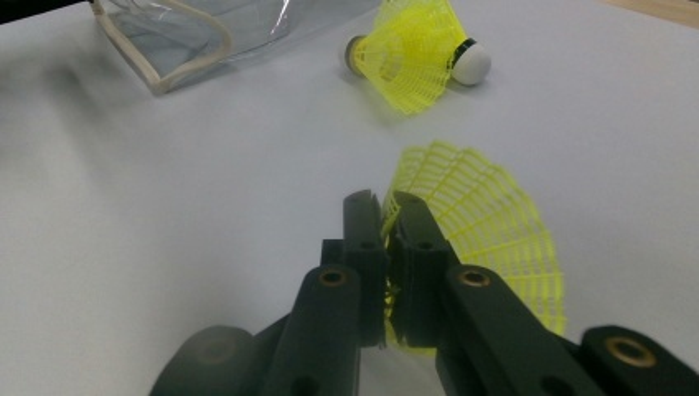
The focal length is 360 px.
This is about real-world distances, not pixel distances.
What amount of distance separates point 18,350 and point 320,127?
0.188 metres

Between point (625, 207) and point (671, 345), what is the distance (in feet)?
0.222

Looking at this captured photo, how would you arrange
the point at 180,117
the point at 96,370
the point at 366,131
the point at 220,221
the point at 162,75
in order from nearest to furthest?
the point at 96,370
the point at 220,221
the point at 366,131
the point at 180,117
the point at 162,75

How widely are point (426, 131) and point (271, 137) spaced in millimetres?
100

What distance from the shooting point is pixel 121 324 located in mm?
161

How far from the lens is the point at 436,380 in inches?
5.26

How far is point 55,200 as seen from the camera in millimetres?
216

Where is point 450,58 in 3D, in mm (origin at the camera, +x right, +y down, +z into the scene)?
(68, -93, 239)

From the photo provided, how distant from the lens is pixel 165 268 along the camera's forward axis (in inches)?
6.97

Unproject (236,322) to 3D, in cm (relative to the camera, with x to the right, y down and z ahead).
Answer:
(-4.9, 5.5, 15.6)

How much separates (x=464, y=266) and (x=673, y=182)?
181 mm

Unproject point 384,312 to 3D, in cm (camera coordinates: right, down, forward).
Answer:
(0.8, 2.6, 7.9)

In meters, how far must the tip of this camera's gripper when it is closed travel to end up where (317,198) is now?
0.089

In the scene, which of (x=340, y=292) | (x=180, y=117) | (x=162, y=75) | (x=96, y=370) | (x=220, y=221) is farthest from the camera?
(x=162, y=75)

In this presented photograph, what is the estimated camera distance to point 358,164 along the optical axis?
212 millimetres

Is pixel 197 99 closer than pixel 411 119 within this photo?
No

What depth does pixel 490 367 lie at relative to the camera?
0.051 metres

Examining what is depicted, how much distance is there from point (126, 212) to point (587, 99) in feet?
0.959

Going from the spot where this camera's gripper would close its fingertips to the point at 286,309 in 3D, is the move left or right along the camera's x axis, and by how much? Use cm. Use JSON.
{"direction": "left", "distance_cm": 3.6}

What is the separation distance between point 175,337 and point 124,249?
2.48 inches

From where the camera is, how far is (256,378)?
53mm

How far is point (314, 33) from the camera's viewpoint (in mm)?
321

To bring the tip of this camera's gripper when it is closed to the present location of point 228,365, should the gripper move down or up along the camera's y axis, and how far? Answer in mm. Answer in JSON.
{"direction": "down", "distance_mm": 18}

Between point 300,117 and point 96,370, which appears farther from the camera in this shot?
point 300,117

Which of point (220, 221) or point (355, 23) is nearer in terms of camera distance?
point (220, 221)

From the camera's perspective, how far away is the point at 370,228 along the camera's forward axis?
0.087 meters

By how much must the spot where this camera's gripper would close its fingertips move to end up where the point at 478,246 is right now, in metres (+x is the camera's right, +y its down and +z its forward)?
(0.047, 0.015, 0.042)
